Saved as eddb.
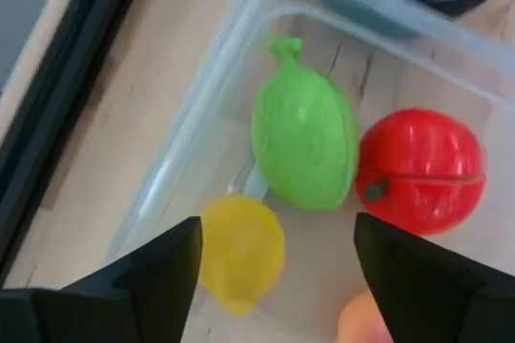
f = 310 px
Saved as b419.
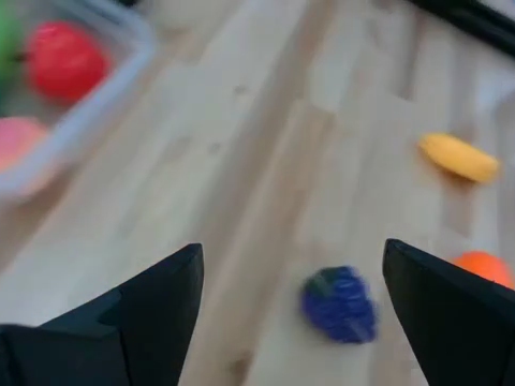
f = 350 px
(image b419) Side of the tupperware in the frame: left.
